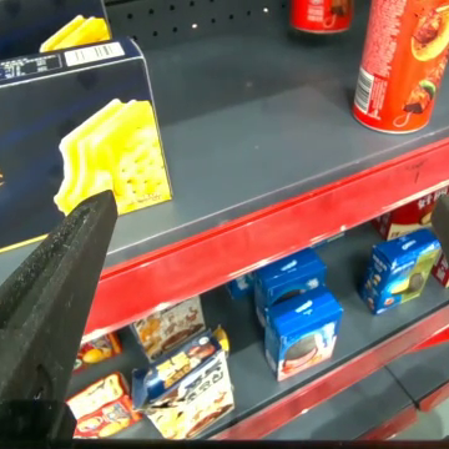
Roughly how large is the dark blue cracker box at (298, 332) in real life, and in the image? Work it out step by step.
Actual span ≈ 11.5 cm
Edges: (265, 348), (341, 313)
Span in pixels = √((341 − 265)² + (348 − 313)²) = 84 px
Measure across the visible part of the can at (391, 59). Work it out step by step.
Actual span ≈ 6.1 cm
Edges: (363, 54), (443, 69)
Span in pixels = √((443 − 363)² + (69 − 54)²) = 81 px
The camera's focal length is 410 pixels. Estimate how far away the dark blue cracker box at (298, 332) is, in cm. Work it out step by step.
Distance from the camera = focal length × actual span ÷ span in pixels = 410 × 11.5 ÷ 84 = 56.1 cm
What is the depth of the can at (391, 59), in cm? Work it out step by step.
Distance from the camera = focal length × actual span ÷ span in pixels = 410 × 6.1 ÷ 81 = 30.9 cm
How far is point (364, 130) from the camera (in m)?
0.344
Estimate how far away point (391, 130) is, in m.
0.340
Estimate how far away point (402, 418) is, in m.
0.856
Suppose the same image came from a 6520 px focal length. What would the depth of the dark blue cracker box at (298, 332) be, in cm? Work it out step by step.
Distance from the camera = focal length × actual span ÷ span in pixels = 6520 × 11.5 ÷ 84 = 892.6 cm
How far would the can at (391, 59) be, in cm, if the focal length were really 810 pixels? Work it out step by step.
Distance from the camera = focal length × actual span ÷ span in pixels = 810 × 6.1 ÷ 81 = 61.0 cm
